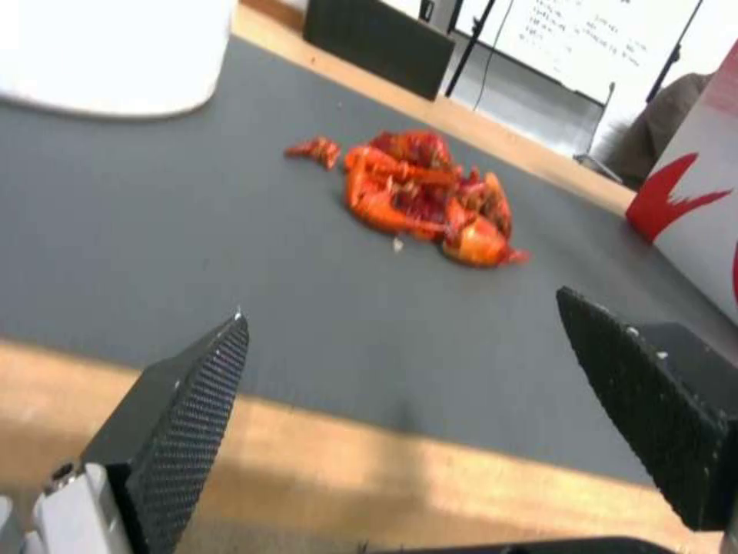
Prompt: Determine whether pixel (338, 434) is positioned farther from the camera than pixel (443, 130). (yes/no)
Response: No.

Prompt: Determine whether pixel (592, 477) is positioned farther from the camera than pixel (500, 60). (yes/no)
Response: No.

Prompt: Determine whether pixel (127, 515) is positioned farther from the camera than pixel (121, 238). (yes/no)
Response: No.

Prompt: Give the depth of pixel (131, 155) relative to the camera.
Response: ~19cm.

